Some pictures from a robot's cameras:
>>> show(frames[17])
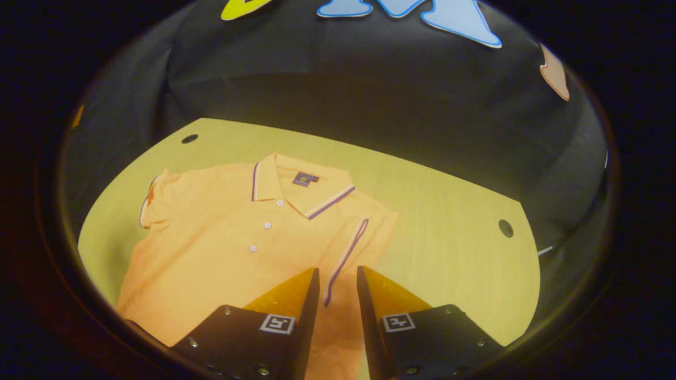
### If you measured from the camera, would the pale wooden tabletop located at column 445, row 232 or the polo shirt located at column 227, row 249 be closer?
the polo shirt

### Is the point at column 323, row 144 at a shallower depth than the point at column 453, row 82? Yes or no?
no

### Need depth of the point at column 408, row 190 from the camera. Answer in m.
~0.354 meters

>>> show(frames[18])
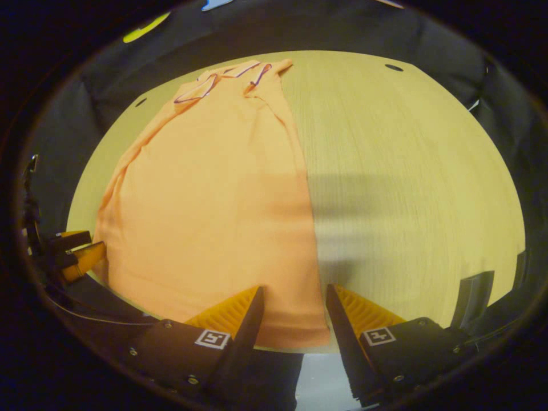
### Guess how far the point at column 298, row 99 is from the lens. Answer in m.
~0.248 meters

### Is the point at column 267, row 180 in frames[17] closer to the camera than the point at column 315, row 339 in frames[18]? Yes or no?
no

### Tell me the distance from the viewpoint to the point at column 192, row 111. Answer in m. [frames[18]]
~0.288 meters

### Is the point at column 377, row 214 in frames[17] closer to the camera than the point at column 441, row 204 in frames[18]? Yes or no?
no

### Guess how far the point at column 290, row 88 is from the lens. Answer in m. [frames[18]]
~0.268 meters

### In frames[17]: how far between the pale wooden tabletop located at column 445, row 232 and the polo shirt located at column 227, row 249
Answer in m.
~0.339 meters

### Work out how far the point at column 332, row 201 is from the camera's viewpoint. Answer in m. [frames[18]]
~0.170 meters

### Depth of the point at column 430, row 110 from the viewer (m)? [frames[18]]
~0.196 meters

